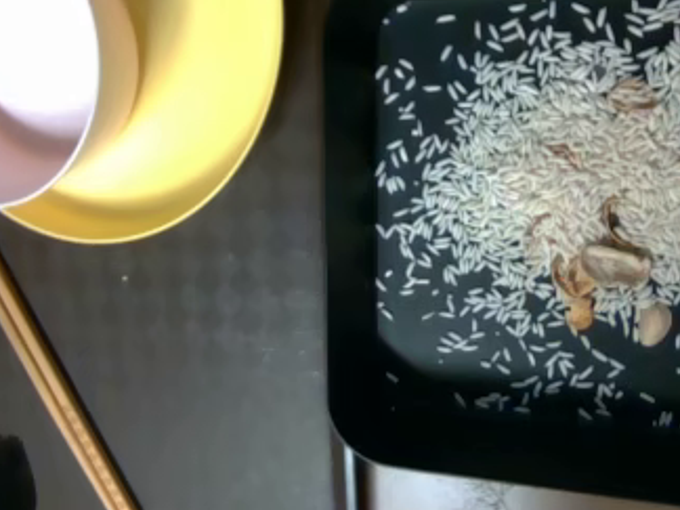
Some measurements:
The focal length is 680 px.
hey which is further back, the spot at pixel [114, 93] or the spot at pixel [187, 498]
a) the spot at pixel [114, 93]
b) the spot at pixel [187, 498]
b

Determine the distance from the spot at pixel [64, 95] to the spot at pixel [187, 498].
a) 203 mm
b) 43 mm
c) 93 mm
a

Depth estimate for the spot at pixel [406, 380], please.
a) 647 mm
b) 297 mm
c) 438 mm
b

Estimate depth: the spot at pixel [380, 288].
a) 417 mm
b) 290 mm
b

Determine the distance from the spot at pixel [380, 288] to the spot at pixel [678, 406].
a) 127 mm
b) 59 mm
a

